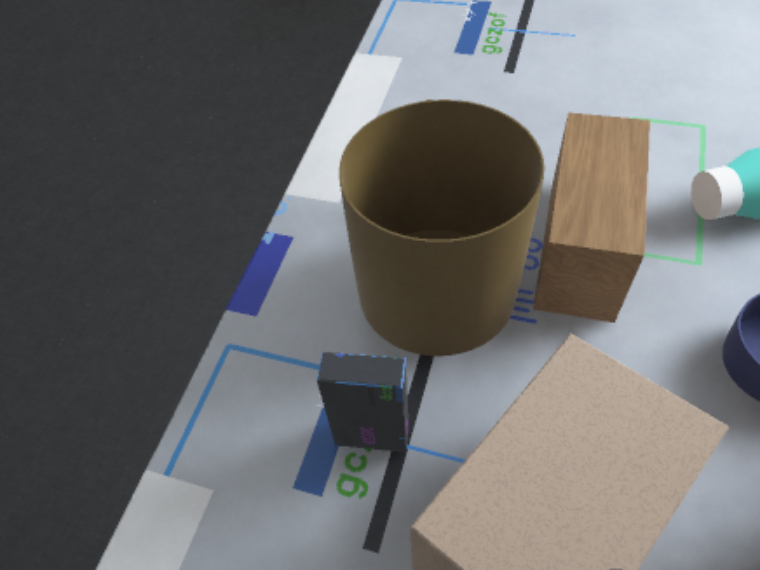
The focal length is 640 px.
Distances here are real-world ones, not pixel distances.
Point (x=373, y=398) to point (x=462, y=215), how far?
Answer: 6.5 inches.
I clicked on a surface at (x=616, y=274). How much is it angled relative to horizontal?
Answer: 90°.
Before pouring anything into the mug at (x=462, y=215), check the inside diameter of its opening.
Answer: 3.8 inches.
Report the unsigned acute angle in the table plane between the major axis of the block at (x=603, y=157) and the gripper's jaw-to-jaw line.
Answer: 73°.
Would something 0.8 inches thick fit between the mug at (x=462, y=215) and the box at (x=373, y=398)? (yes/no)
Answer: Yes.
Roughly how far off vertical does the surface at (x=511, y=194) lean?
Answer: 1°.
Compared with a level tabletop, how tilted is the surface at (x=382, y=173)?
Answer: 89°.
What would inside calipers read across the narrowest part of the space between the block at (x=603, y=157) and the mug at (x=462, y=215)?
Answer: 0.4 inches.
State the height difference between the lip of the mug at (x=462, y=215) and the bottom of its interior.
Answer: 4.0 inches.
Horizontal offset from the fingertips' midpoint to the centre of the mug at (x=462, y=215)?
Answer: 8.5 inches.
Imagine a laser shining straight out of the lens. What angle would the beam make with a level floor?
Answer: 53°.
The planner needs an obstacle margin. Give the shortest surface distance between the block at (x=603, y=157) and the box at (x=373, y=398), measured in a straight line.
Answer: 4.2 inches.
